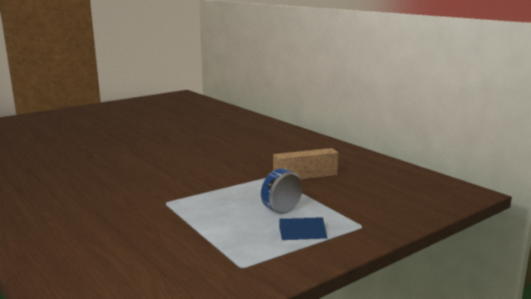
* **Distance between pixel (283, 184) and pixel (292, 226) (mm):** 89
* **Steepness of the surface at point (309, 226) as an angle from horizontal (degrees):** 19
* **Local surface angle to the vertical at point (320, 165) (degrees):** 0
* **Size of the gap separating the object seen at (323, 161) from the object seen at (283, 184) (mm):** 116
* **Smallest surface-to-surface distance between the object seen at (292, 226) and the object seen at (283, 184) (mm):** 39
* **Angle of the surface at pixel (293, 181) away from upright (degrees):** 0
